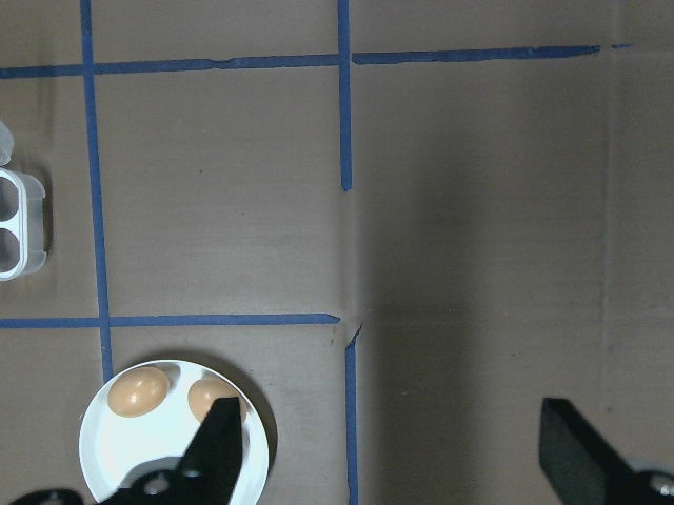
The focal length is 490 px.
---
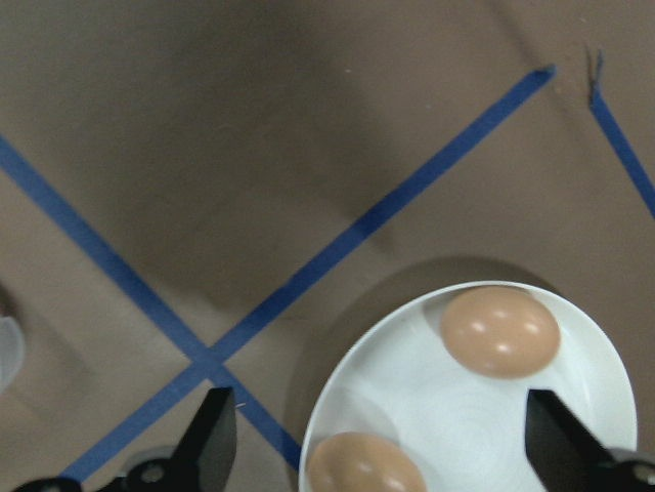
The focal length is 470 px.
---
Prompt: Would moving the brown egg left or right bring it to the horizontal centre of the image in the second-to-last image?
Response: Right.

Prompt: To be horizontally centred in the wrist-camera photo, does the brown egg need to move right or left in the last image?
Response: Left.

